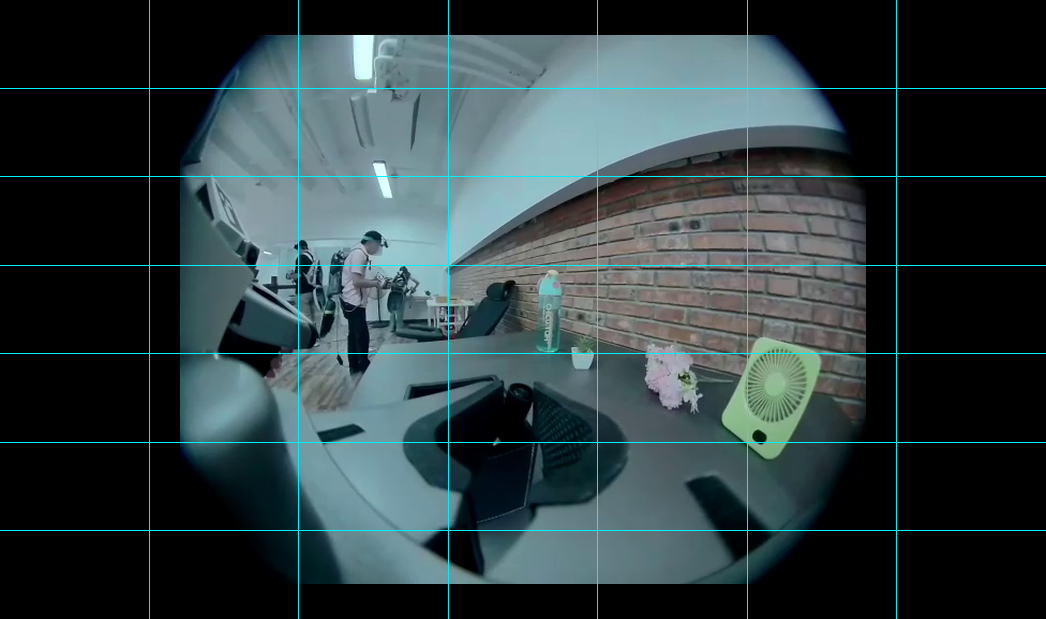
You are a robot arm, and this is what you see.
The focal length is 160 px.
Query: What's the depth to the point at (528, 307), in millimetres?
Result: Maybe 1122 millimeters.
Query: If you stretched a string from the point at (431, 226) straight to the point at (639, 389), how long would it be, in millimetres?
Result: About 5023 millimeters apart.
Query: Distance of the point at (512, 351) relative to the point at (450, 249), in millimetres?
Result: Looks like 3374 millimeters.
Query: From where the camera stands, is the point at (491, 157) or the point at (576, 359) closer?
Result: The point at (576, 359) is nearer the lens.
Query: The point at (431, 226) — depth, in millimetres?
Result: Somewhere near 3824 millimeters.
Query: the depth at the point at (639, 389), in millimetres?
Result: Its depth is about 297 millimeters.
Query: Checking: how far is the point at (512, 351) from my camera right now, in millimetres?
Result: 536 millimeters or so.
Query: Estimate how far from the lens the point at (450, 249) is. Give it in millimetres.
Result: Estimated at 3242 millimeters.
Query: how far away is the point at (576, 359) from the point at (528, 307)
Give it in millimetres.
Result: Estimated: 718 millimeters.
